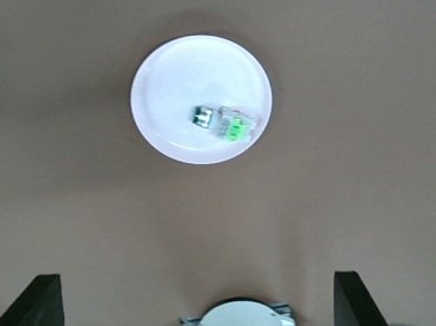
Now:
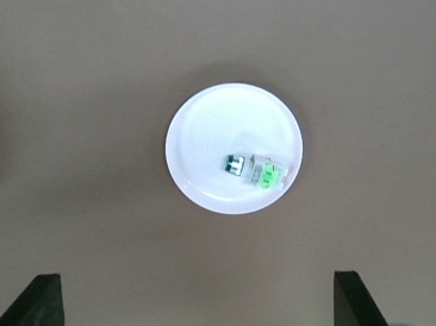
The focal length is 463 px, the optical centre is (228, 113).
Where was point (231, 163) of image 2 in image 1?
[199, 116]
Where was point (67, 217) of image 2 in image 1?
[31, 161]
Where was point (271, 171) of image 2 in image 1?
[238, 125]
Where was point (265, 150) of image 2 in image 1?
[233, 102]
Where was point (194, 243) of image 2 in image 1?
[161, 188]
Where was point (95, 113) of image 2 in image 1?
[56, 59]
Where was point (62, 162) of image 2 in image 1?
[23, 108]
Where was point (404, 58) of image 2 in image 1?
[382, 14]
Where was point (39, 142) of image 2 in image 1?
out of view
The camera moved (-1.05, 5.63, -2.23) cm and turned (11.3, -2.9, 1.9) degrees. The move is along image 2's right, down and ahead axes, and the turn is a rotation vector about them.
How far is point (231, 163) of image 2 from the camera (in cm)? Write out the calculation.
Same point in image 1: (199, 116)
Lens distortion: small
Corrected for the turn = (199, 116) rotated by (-11.3, 2.9, -1.9) degrees = (224, 209)
Parallax in y = 209 - 163 = 46 px
Pixels from centre = 209 - 113 = 96 px
Depth = (focal length * move down - pixels from centre * move ahead) / parallax = (463 * 5.63 - 96 * (-2.23)) / 46 = (2606.69 - (-214.08)) / 46 = 2820.77 / 46 = 61.3 cm
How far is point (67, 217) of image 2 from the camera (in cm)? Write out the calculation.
Same point in image 1: (31, 161)
Lens distortion: small
Corrected for the turn = (31, 161) rotated by (-11.3, 2.9, -1.9) degrees = (54, 261)
Parallax in y = 261 - 217 = 44 px
Pixels from centre = 261 - 113 = 148 px
Depth = (focal length * move down - pixels from centre * move ahead) / parallax = (463 * 5.63 - 148 * (-2.23)) / 44 = (2606.69 - (-330.04)) / 44 = 2936.73 / 44 = 66.7 cm
